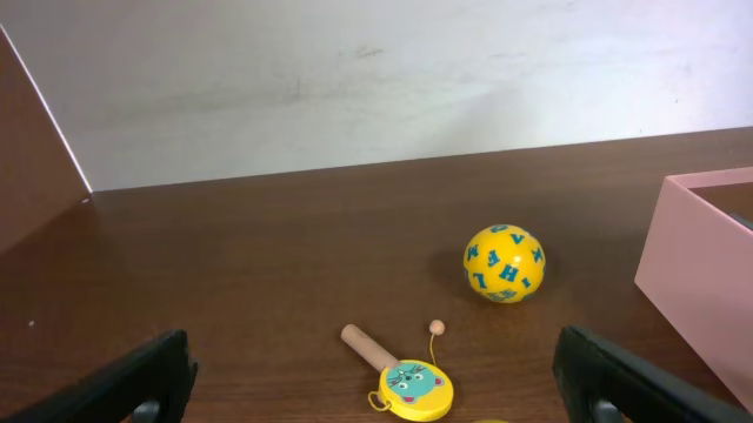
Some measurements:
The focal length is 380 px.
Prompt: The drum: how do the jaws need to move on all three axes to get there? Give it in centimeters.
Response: Right 2.2 centimeters, down 14.3 centimeters, forward 10.3 centimeters

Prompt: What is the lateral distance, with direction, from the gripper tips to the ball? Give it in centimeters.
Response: Right 9.9 centimeters

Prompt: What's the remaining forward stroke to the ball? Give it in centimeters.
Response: Approx. 17.9 centimeters

